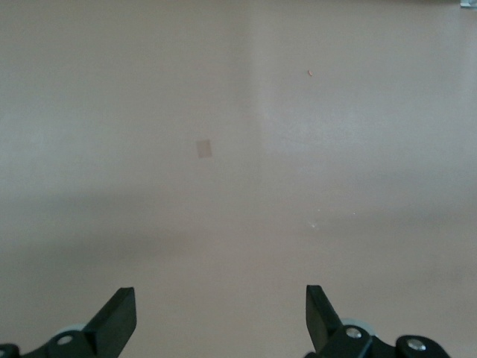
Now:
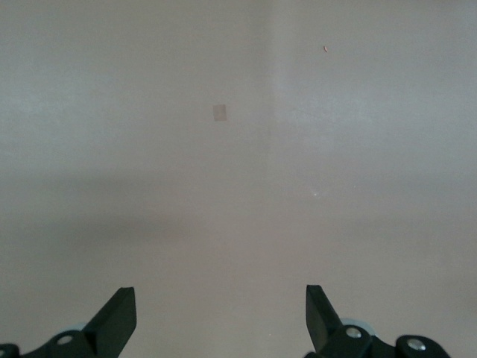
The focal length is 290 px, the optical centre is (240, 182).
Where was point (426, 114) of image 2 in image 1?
[420, 132]
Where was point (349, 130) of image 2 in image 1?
[343, 156]
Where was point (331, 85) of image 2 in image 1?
[319, 110]
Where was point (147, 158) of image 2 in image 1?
[129, 204]
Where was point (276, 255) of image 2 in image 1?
[278, 295]
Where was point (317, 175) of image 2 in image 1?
[313, 205]
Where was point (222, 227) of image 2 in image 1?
[216, 270]
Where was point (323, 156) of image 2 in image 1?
[318, 185]
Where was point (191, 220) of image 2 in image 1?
[182, 266]
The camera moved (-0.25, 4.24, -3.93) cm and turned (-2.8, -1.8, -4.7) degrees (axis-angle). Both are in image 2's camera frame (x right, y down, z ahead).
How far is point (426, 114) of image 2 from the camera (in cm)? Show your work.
Match in image 1: (420, 132)
Lens distortion: small
With the camera's turn undone = (420, 132) rotated by (2.8, 1.8, 4.7) degrees = (439, 132)
Shift in y = 132 - 114 = 18 px
Pixels from centre = 132 - 182 = -50 px
Depth = (focal length × move down - pixels from centre × move ahead) / shift = (290 × 4.24 - (-50) × (-3.93)) / 18 = (1229.6 - 196.5) / 18 = 1033.1 / 18 = 57.4 cm
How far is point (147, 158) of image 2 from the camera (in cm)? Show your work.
Match in image 1: (129, 204)
Lens distortion: small
With the camera's turn undone = (129, 204) rotated by (2.8, 1.8, 4.7) degrees = (139, 181)
Shift in y = 181 - 158 = 23 px
Pixels from centre = 181 - 182 = -1 px
Depth = (focal length × move down - pixels from centre × move ahead) / shift = (290 × 4.24 - (-1) × (-3.93)) / 23 = (1229.6 - 3.93) / 23 = 1225.67 / 23 = 53.3 cm
